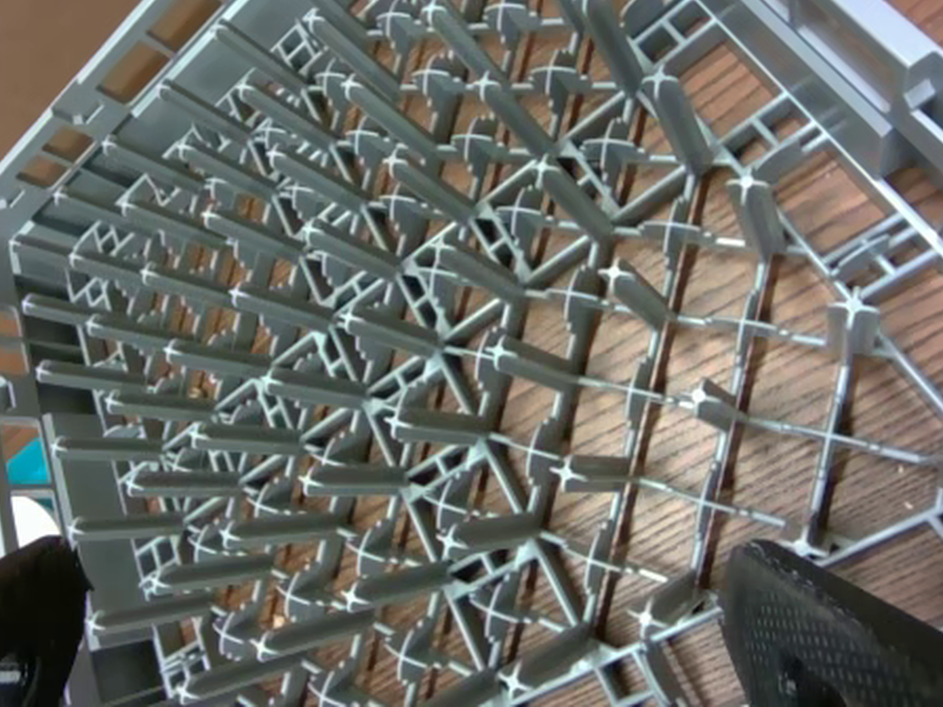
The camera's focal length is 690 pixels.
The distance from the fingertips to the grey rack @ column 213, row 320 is 389 millimeters.
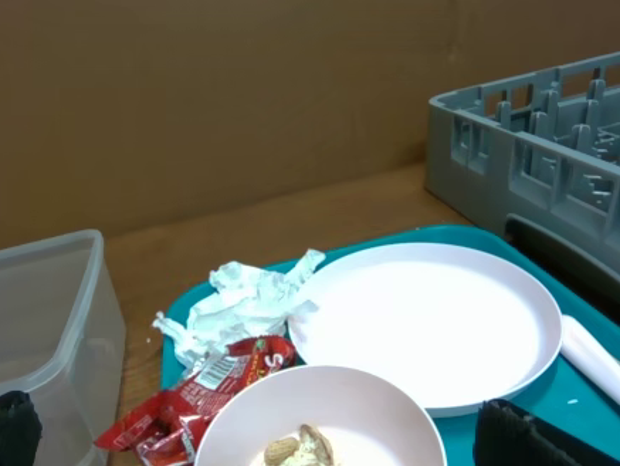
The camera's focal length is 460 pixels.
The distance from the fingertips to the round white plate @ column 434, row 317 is 288 millimeters.
